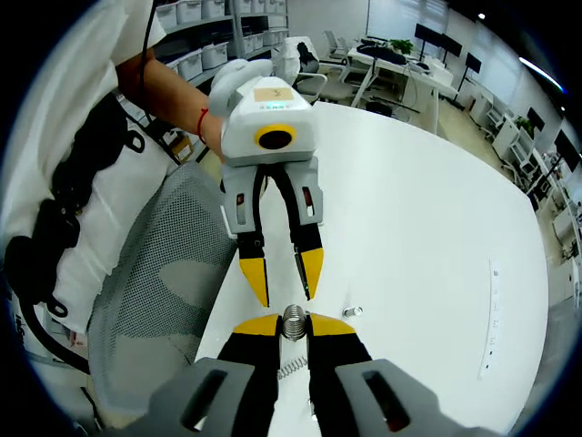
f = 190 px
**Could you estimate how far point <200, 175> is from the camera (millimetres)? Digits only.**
263

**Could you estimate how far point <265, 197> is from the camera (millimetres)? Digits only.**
381

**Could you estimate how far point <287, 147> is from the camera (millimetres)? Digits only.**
136

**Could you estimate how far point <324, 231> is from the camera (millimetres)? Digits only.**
340

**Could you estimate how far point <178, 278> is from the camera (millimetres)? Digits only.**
272

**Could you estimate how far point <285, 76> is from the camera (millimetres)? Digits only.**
1271

